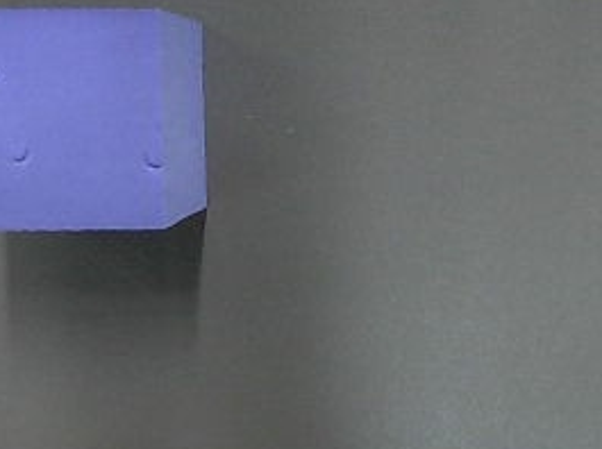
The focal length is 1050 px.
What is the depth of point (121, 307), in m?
0.349
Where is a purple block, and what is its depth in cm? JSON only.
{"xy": [67, 105], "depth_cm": 28.4}
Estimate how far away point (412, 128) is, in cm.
34.3
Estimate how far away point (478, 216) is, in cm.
34.5
